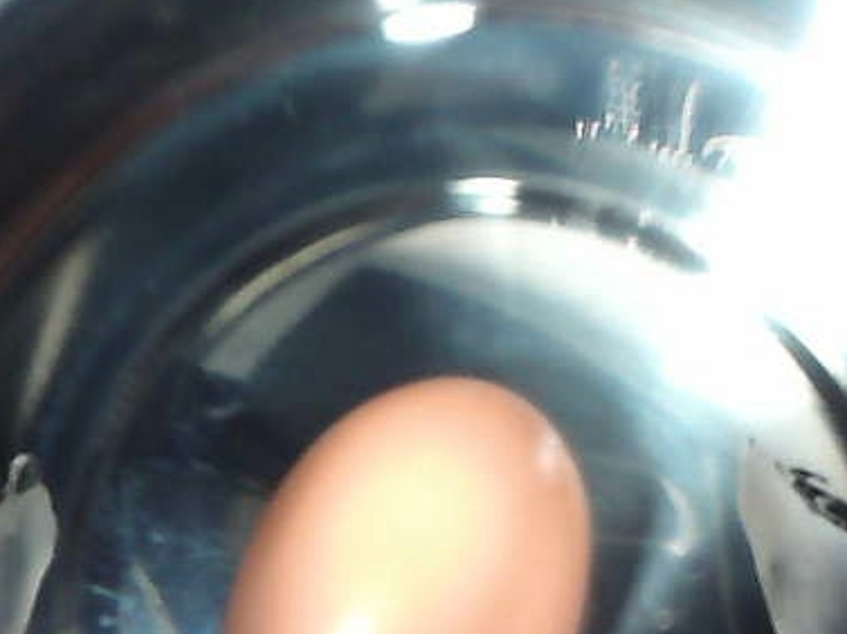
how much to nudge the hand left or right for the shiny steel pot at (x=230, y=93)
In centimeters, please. 2.8 cm to the left.
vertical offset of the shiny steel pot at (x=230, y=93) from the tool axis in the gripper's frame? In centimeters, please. 4.3 cm up.
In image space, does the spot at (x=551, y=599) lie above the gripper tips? No.
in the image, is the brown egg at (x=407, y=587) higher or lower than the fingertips Lower.
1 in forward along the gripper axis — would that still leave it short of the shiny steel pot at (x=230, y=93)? Yes.
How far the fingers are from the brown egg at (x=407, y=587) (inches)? About 0.8 in.
